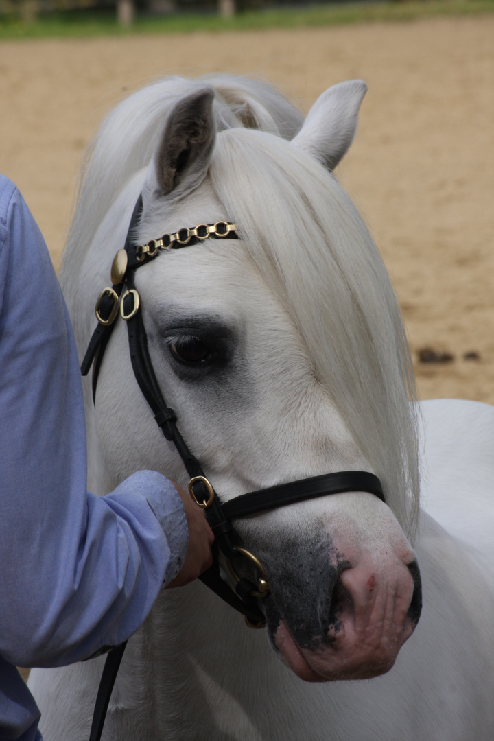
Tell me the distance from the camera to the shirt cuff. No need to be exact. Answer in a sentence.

The depth of the shirt cuff is 934 mm.

